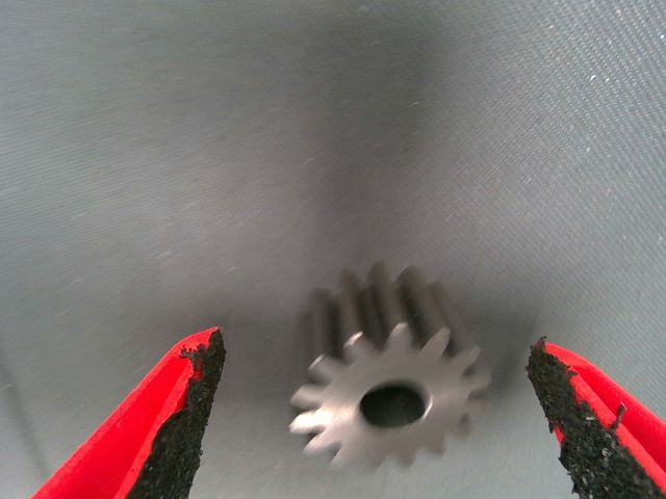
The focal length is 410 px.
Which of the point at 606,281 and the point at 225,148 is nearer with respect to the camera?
the point at 225,148

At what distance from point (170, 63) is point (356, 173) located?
43 mm

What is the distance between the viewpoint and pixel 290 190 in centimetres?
9.1

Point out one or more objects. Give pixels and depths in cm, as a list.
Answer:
- smaller gear (390, 390): 8.6 cm

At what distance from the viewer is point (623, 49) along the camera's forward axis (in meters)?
0.083

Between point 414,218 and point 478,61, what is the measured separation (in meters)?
0.036

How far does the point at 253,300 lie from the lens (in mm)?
104

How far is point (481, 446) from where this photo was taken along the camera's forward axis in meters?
0.142

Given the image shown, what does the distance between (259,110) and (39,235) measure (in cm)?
5.8

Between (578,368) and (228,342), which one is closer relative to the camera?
(578,368)

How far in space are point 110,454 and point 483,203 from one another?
0.290ft

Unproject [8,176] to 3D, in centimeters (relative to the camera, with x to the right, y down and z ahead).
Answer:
(-7.0, -1.7, 8.5)

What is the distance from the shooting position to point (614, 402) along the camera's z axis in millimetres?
74

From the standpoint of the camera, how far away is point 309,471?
0.461ft

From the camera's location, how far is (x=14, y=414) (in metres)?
0.117

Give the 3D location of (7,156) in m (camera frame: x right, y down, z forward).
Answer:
(-0.068, -0.020, 0.083)

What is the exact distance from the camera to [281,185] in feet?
0.295

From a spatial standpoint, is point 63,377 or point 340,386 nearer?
point 340,386
